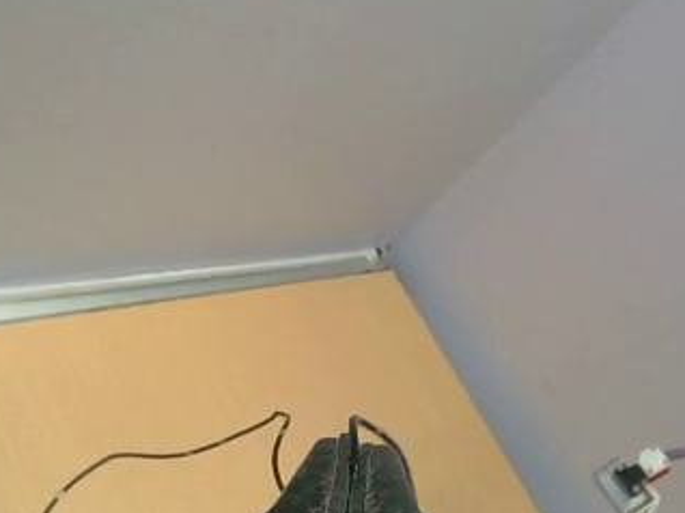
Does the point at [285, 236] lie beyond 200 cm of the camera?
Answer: nope
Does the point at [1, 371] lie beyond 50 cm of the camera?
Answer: yep
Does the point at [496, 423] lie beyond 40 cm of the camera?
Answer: yep
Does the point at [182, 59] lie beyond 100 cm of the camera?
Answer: nope
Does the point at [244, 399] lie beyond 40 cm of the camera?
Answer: yep
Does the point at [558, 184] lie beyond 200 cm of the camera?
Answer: nope
